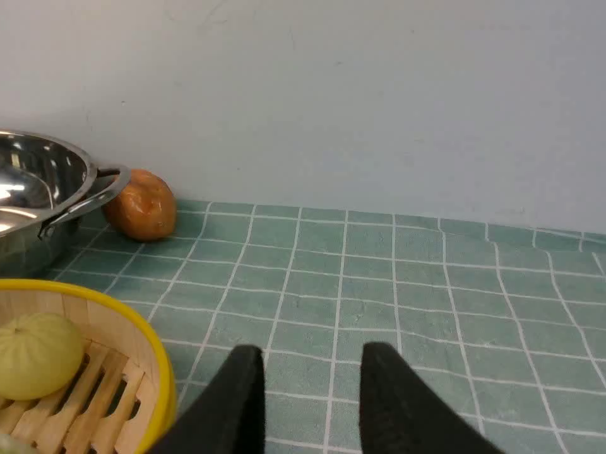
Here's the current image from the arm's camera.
- depth check: the spot at column 137, row 188 vs the pale green bun at column 30, row 356, which is farther
- The spot at column 137, row 188
- Give me the range from the camera to the spot at column 183, row 58. Use millimeters.
- 562mm
- Can you tell if the spot at column 545, row 429 is more than 800mm away from the camera? (yes/no)
- No
- The spot at column 88, row 277: more than 250mm from the lens or not? (yes/no)
- Yes
- Taking depth into account, what's the distance between the pale green bun at column 30, row 356 and the spot at column 137, row 188? Use millimeters.
- 244mm
- Quick sanity check: the spot at column 492, row 301 more than 900mm out from the camera? (yes/no)
- No
